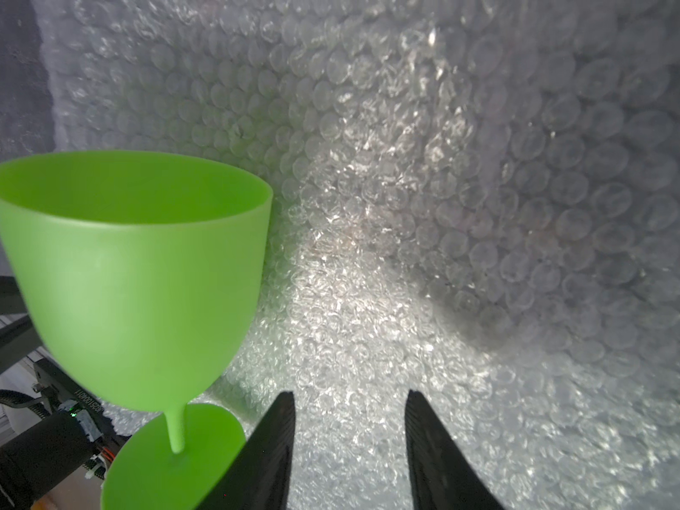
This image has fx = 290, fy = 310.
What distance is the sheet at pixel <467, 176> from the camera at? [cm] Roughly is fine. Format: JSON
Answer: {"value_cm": 10}
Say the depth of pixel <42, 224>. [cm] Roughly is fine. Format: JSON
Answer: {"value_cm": 8}
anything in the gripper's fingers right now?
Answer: No, nothing held
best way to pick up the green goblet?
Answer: Grip the stem gently, keep upright
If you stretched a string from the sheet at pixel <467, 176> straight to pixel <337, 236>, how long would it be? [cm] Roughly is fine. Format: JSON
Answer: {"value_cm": 6}
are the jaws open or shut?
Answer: The gripper is open, with a gap between its two fingertips.
